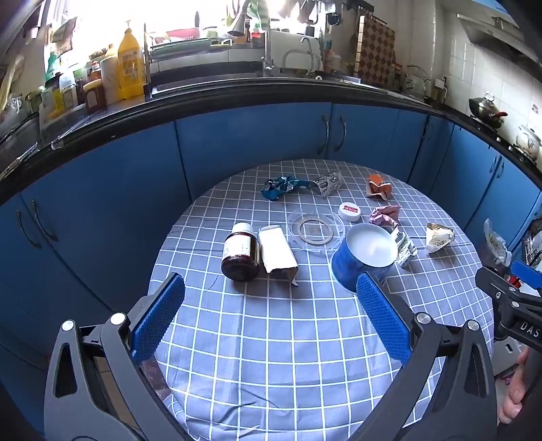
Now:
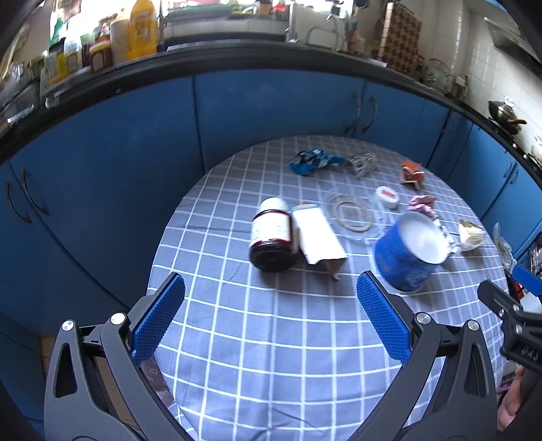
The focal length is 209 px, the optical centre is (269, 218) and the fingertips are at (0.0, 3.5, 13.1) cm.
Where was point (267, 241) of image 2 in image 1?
[234, 256]
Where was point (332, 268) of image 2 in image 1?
[290, 276]
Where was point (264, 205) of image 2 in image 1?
[234, 229]
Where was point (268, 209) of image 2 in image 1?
[235, 232]
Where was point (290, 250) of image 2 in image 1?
[253, 263]
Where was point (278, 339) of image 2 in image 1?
[246, 333]
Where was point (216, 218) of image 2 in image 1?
[199, 241]
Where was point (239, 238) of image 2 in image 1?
[217, 256]
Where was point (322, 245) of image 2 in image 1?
[278, 258]
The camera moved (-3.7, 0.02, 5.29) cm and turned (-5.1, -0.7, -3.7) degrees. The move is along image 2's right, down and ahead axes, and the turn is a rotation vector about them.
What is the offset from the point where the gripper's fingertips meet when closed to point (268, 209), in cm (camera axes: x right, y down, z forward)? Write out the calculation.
Same point in image 1: (235, 232)
Lens distortion: small
Without the rotation = (235, 232) rotated by (5.1, 0.7, 3.7) degrees = (237, 211)
Disparity in x = 237 - 268 = -31 px
Pixels from centre = 237 - 269 = -32 px
Depth = (focal length · move right - pixels from centre · move ahead) / disparity = (209 · (-3.7) - (-32) · 5.29) / (-31) = (-773.3 - (-169.28)) / (-31) = -604.02 / (-31) = 19.5 cm
Right of the camera = (x - centre x) · depth / focal length = (268 - 269) · 19.5 / 209 = -0.1 cm
Down from the camera = (y - centre y) · depth / focal length = (209 - 218) · 19.5 / 209 = -0.8 cm
Offset = (right, down, depth) - fingertips = (-0.1, -0.8, 19.5) - (0.0, 3.5, 13.1) = (-0.1, -4.3, 6.4) cm
If I closed now, would that point be between the fingertips? no
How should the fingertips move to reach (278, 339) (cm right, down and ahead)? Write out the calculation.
Same point in image 1: (246, 333)
Lens distortion: too large to triangulate
Depth by eye ≈ 15.5 cm
Right of the camera ≈ 0.8 cm
Down from the camera ≈ 10.1 cm
Offset = (right, down, depth) - fingertips = (0.8, 10.1, 15.5) - (0.0, 3.5, 13.1) = (0.8, 6.6, 2.4) cm
If I closed now, would that point be between the fingertips? no
